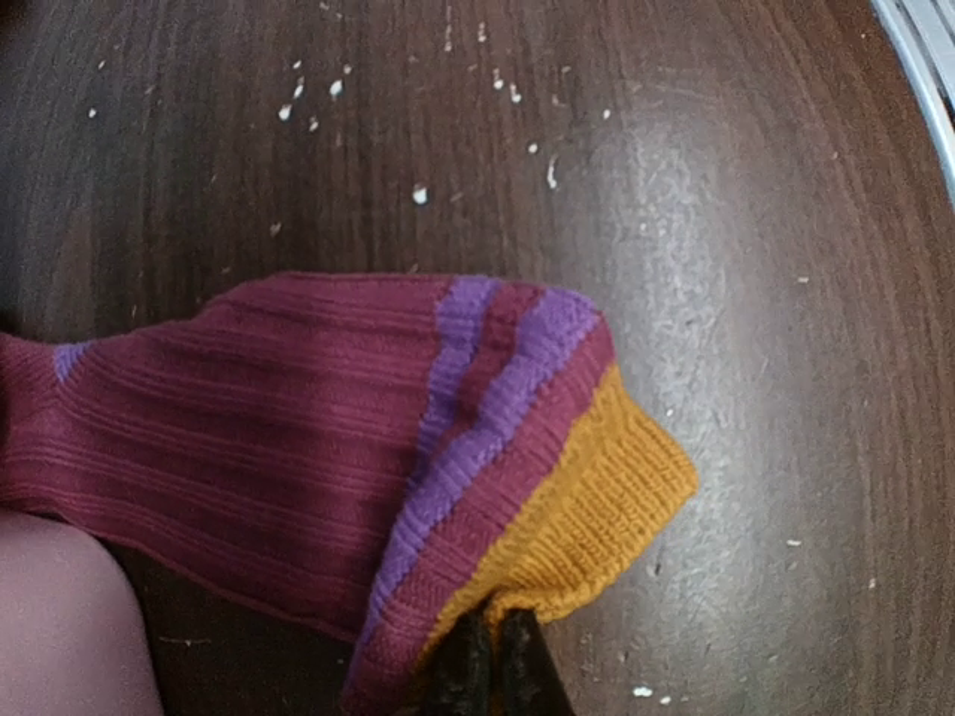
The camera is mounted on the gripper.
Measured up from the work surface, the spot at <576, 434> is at 0.018 m.
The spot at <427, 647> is 0.023 m above the work surface.
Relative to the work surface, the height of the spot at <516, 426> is 0.022 m.
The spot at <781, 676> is 0.000 m above the work surface.
